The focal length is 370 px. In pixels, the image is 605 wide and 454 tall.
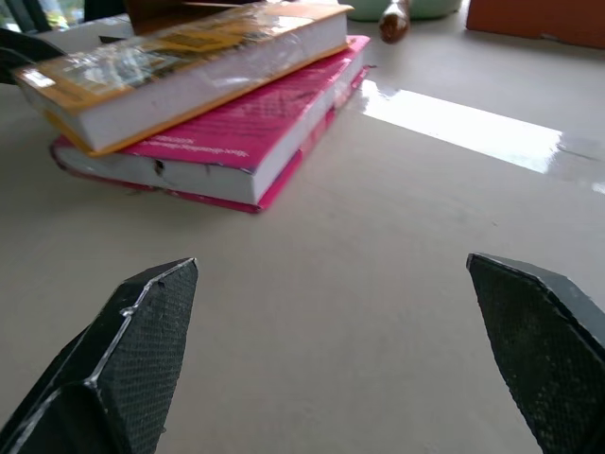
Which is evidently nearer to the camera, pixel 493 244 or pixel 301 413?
pixel 301 413

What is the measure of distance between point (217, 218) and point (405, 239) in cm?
10.9

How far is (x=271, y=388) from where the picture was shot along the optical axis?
138mm

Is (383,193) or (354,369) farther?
(383,193)

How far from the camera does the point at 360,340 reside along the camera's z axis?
15.4cm

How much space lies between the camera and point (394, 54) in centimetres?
41.7

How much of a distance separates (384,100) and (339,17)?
0.080m

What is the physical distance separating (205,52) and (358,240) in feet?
0.570

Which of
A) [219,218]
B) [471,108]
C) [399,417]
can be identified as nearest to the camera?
[399,417]

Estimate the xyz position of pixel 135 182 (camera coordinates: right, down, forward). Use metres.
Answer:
(-0.109, -0.030, 0.248)

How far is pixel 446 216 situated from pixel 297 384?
12.9cm

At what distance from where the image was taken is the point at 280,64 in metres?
0.294

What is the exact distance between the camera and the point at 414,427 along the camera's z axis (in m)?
0.125

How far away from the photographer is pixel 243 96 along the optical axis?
28.6 centimetres

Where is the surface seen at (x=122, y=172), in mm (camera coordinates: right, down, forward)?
(-117, -36, 246)

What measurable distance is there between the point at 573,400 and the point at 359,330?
9.9 centimetres

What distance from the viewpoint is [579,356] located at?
2.39 inches

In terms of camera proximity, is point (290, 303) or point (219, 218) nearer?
point (290, 303)

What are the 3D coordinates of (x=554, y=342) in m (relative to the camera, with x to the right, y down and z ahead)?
(0.046, 0.021, 0.067)

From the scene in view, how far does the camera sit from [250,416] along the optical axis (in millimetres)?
130

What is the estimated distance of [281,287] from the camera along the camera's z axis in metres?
0.179

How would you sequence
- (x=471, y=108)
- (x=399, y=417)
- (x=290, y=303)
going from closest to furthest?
(x=399, y=417) → (x=290, y=303) → (x=471, y=108)

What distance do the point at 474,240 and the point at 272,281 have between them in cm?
10.7
